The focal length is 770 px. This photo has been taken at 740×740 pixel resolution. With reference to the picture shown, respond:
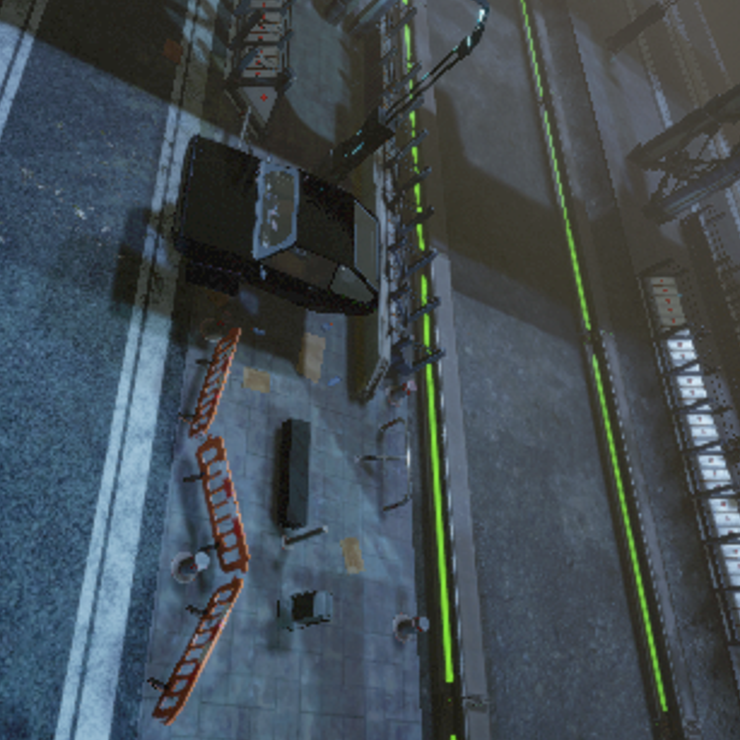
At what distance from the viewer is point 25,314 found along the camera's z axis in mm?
11426

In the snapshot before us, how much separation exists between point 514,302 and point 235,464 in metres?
11.7

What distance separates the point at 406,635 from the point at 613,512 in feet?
30.3

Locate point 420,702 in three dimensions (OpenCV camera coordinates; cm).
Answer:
(84, 586, 1483)

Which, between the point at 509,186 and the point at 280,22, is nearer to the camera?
the point at 280,22

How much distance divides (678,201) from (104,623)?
913 inches

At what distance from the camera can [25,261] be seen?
1171 centimetres

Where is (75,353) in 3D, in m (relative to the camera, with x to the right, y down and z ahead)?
(-4.61, -0.30, 11.76)

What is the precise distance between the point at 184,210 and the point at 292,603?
6329mm

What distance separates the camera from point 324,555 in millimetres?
13491

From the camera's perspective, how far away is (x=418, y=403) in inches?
707

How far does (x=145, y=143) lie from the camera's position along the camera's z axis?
14.1 meters

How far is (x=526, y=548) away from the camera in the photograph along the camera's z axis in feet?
60.9

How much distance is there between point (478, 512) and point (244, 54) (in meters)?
11.5

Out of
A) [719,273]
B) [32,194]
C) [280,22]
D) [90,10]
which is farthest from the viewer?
[719,273]

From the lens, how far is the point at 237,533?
455 inches

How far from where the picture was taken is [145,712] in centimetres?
1072

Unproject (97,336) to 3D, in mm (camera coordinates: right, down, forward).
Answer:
(-4392, -579, 12097)

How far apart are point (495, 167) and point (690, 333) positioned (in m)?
7.77

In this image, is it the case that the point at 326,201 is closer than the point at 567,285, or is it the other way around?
the point at 326,201

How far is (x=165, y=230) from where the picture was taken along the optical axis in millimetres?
13708

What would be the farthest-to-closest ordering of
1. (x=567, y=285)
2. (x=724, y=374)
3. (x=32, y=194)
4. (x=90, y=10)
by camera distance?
(x=724, y=374)
(x=567, y=285)
(x=90, y=10)
(x=32, y=194)
